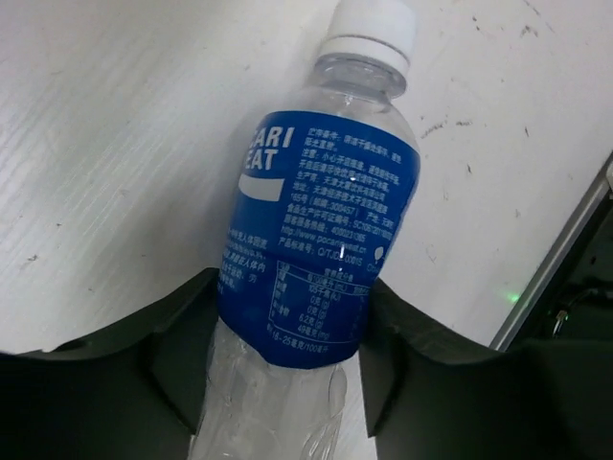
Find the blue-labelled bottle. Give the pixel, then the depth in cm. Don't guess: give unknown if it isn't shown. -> 321,220, 10 centimeters
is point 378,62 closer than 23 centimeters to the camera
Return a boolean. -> true
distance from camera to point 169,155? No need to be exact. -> It's 14 centimeters away.
